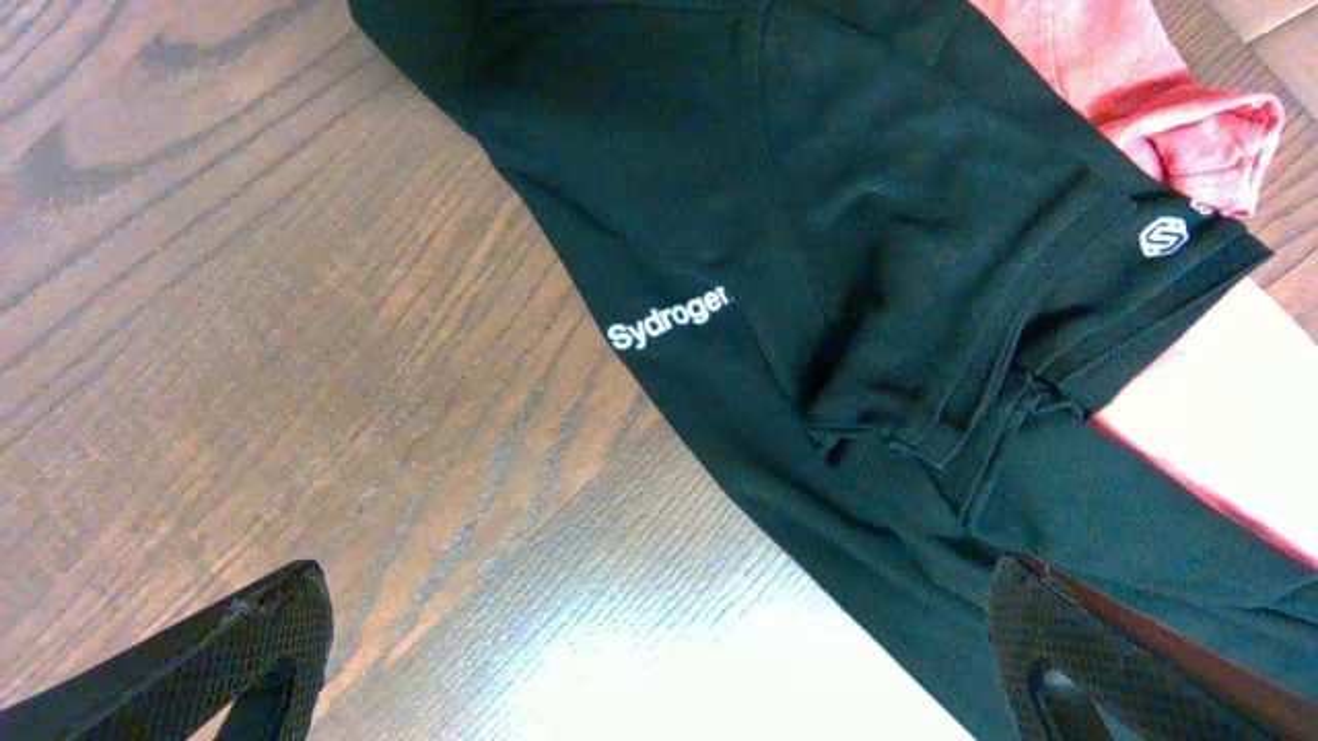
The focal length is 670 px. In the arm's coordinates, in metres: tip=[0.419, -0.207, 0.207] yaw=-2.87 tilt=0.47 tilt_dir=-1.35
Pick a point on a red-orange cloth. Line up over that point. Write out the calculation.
Red-orange cloth: pixel (1197, 132)
Spot straight below the gripper: (642, 463)
Offset right in the picture ≈ 0.241 m
Offset up in the picture ≈ 0.148 m
Picture right, in the arm's axes = (cos(yaw), sin(yaw)) = (cos(-2.87), sin(-2.87)) = (-0.963, -0.268)
Picture up, in the arm's axes = (-sin(yaw), cos(yaw)) = (0.268, -0.963)
Move = offset right × picture right + offset up × picture up = 0.241 × (-0.963, -0.268) + 0.148 × (0.268, -0.963) = (-0.192, -0.207) m
Goal = tip + move = (0.419, -0.207) + (-0.192, -0.207) = (0.227, -0.414) m
Distance to move = √((-0.192)² + (-0.207)²) = 0.282 m
Lined up already (within 0.02 m)? 0.282 ≥ 0.02, so no
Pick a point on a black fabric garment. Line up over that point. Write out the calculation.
Black fabric garment: pixel (886, 268)
Spot straight below the gripper: (642, 463)
Offset right in the picture ≈ 0.106 m
Offset up in the picture ≈ 0.088 m
Picture right, in the arm's axes = (cos(yaw), sin(yaw)) = (cos(-2.87), sin(-2.87)) = (-0.963, -0.268)
Picture up, in the arm's axes = (-sin(yaw), cos(yaw)) = (0.268, -0.963)
Move = offset right × picture right + offset up × picture up = 0.106 × (-0.963, -0.268) + 0.088 × (0.268, -0.963) = (-0.078, -0.113) m
Goal = tip + move = (0.419, -0.207) + (-0.078, -0.113) = (0.341, -0.320) m
Distance to move = √((-0.078)² + (-0.113)²) = 0.137 m
Lined up already (within 0.02 m)? 0.137 ≥ 0.02, so no
